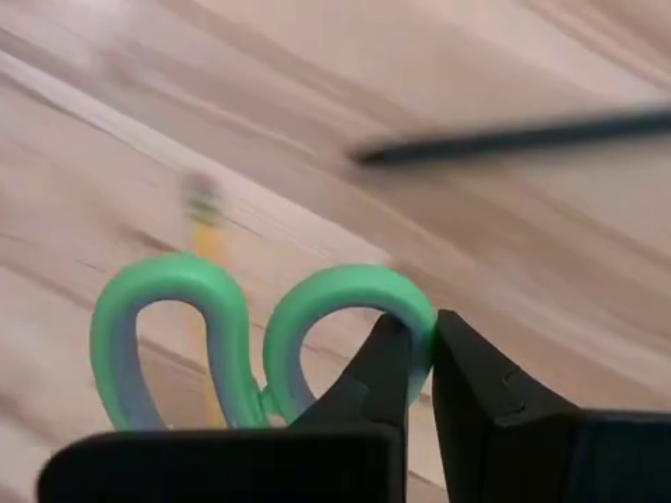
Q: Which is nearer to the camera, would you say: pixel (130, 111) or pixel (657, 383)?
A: pixel (657, 383)
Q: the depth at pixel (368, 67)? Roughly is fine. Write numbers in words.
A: seventeen centimetres
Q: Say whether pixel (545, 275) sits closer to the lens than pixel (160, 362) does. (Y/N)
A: Y
